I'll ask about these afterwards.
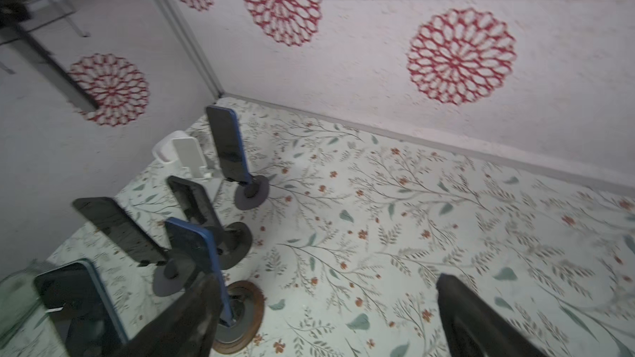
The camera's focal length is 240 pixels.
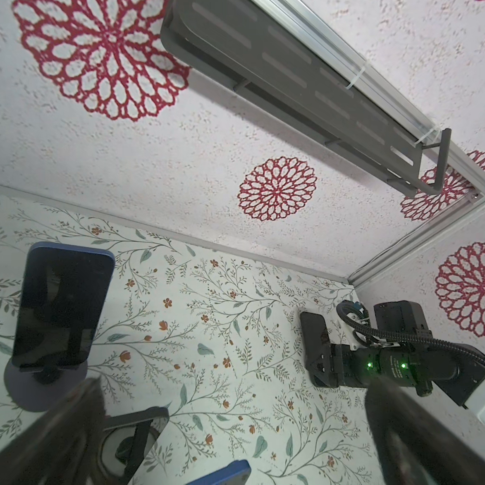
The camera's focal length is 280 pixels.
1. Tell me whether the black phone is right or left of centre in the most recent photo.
Left.
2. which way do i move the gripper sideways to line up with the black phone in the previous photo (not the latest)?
Left.
